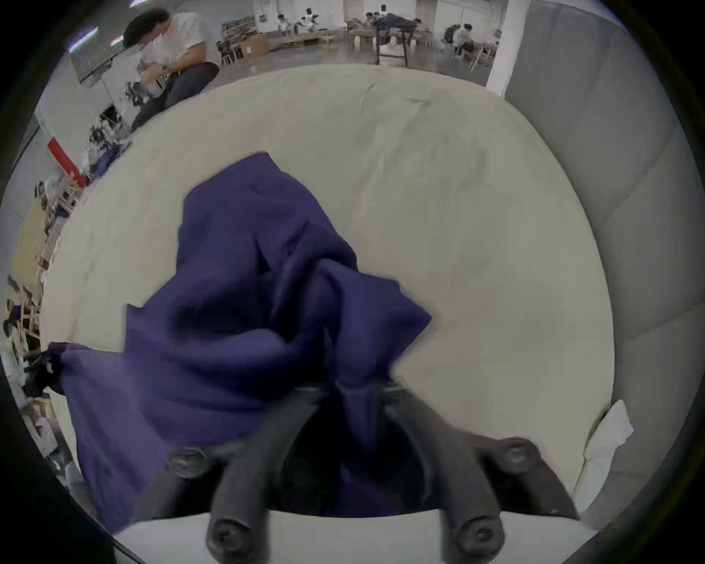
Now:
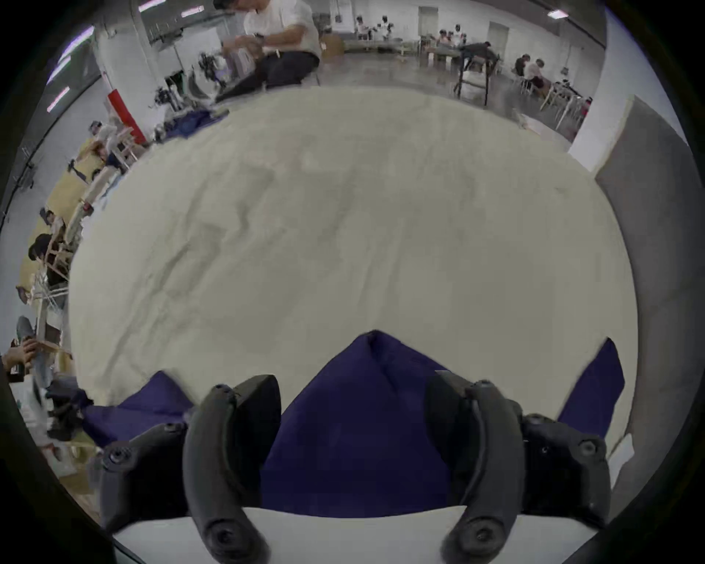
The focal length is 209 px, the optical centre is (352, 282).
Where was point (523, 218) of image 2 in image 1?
[318, 136]
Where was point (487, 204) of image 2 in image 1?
[269, 142]
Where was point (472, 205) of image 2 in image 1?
[249, 150]
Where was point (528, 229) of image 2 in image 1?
[319, 144]
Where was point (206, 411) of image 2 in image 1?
on the gripper
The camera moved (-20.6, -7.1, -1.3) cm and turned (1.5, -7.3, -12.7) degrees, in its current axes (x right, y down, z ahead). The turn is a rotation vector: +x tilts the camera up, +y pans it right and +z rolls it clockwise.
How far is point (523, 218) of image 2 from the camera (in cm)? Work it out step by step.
Same point in image 1: (318, 136)
Lens distortion: too large to triangulate
Estimated depth ≈ 21.0 cm
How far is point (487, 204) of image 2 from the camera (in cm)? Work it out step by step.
Same point in image 1: (269, 142)
Lens distortion: too large to triangulate
Estimated depth ≈ 22.0 cm
